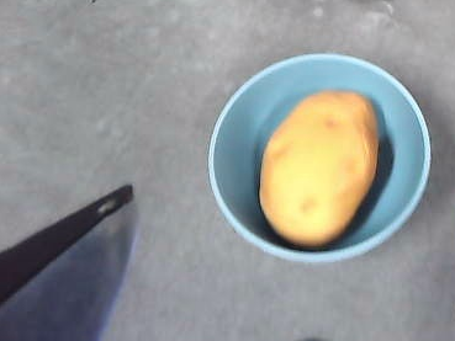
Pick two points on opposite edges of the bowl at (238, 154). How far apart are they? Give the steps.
True span: about 11.9 cm
Edge pixels: (209, 158), (429, 158)
Span in the image = 429 - 209 = 220 px
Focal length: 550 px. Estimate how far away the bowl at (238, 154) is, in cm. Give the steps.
Depth = focal length * true span / span in the image = 550 * 11.9 / 220 = 29.8 cm
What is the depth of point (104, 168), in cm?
37.4
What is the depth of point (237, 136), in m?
0.33
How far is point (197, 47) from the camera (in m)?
0.41
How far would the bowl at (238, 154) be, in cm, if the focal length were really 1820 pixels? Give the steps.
Depth = focal length * true span / span in the image = 1820 * 11.9 / 220 = 98.4 cm
